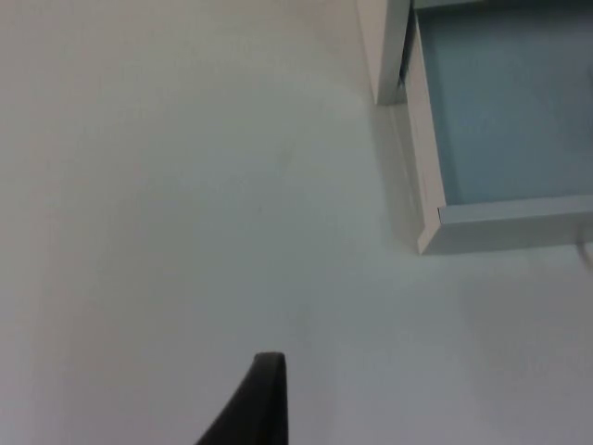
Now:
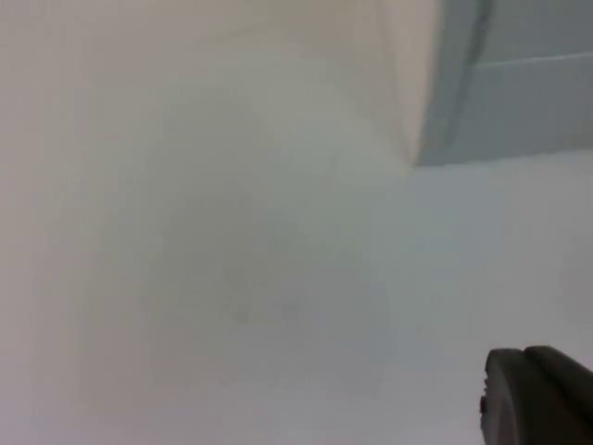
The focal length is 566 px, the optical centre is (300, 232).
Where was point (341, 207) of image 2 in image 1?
[328, 134]
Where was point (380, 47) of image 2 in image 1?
[348, 34]
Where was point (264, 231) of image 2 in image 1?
[275, 152]
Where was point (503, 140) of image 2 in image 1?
[434, 79]
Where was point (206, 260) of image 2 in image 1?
[234, 172]
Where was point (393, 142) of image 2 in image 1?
[361, 92]
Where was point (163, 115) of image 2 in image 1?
[197, 83]
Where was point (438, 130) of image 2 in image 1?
[391, 67]
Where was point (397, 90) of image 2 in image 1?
[362, 58]
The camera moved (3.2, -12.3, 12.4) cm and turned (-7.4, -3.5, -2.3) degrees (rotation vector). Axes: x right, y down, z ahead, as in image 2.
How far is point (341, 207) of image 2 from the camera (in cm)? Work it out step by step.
Same point in image 1: (328, 134)
Lens distortion: small
Without the rotation = (328, 134) rotated by (7.4, 3.5, 2.3) degrees = (370, 58)
Shift in y = 58 - 207 = -149 px
Pixels from centre = 58 - 232 = -174 px
Depth = (focal length * move down - pixels from centre * move ahead) / shift = (566 * (-12.3) - (-174) * 12.4) / (-149) = (-6961.8 - (-2157.6)) / (-149) = -4804.2 / (-149) = 32.2 cm
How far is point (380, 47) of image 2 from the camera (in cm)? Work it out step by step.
Same point in image 1: (348, 34)
Lens distortion: small
Without the rotation = (348, 34) rotated by (7.4, 3.5, 2.3) degrees = (397, -51)
Shift in y = -51 - 47 = -98 px
Pixels from centre = -51 - 232 = -283 px
Depth = (focal length * move down - pixels from centre * move ahead) / shift = (566 * (-12.3) - (-283) * 12.4) / (-98) = (-6961.8 - (-3509.2)) / (-98) = -3452.6 / (-98) = 35.2 cm
